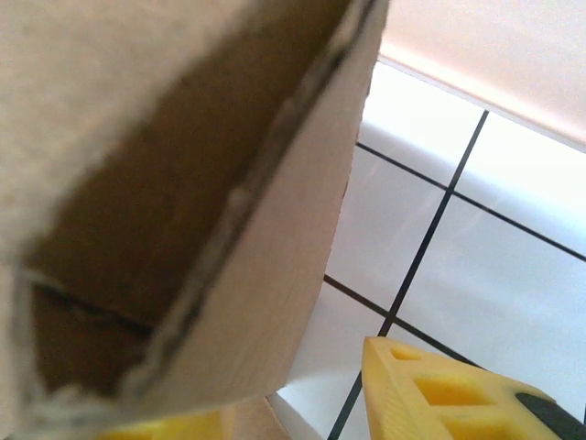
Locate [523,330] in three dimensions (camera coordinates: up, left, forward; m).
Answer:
(-0.056, -0.121, 0.189)

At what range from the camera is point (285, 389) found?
16.2 centimetres

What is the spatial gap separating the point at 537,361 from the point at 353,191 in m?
0.132

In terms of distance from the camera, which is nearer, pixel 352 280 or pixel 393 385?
pixel 393 385

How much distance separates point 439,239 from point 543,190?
95mm

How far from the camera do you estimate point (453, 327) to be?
186 millimetres

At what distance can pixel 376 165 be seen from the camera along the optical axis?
241mm

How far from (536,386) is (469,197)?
0.113 m

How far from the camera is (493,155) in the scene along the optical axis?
0.844 feet

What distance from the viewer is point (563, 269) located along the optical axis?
0.211m

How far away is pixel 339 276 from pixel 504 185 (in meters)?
0.138

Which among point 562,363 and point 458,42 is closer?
point 562,363

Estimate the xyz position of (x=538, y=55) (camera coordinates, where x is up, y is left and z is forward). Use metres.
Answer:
(0.127, -0.186, 0.271)

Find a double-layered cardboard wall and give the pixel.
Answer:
[275,257]

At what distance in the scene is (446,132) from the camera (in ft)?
0.870

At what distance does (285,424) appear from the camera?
15.5cm

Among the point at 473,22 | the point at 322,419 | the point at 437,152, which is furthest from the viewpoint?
the point at 473,22

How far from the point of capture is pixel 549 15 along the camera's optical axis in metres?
0.253
